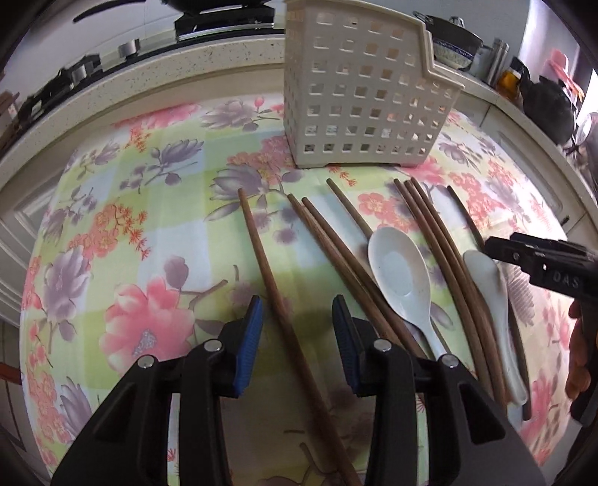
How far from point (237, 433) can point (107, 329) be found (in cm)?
11.0

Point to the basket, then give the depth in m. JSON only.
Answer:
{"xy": [359, 94], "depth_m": 0.138}

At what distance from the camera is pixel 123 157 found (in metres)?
0.206

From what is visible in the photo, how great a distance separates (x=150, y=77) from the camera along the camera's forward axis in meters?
0.182

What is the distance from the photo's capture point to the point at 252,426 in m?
0.094

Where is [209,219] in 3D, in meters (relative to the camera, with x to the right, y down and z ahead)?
(-0.066, -0.020, 0.163)

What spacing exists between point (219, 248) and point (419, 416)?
0.564 feet

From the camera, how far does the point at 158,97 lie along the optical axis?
22.4 centimetres

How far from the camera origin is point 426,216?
0.176m

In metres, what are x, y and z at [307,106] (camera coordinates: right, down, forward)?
(0.007, -0.100, 0.144)

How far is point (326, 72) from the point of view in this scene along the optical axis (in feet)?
0.398

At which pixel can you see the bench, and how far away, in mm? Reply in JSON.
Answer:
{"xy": [157, 232], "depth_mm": 154}

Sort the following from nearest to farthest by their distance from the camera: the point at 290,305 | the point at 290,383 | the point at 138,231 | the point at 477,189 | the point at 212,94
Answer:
the point at 290,383, the point at 290,305, the point at 138,231, the point at 477,189, the point at 212,94

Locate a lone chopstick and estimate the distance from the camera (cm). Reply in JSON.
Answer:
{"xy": [277, 299], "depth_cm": 13.2}

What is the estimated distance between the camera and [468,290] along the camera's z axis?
136 millimetres

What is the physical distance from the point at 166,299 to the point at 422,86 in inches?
9.59

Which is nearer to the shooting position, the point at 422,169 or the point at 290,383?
the point at 290,383

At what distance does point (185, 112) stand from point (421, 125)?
0.294 metres

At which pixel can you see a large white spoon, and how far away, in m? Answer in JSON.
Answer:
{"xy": [402, 269], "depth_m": 0.132}

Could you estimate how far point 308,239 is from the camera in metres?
0.158

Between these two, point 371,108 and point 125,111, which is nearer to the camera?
point 371,108
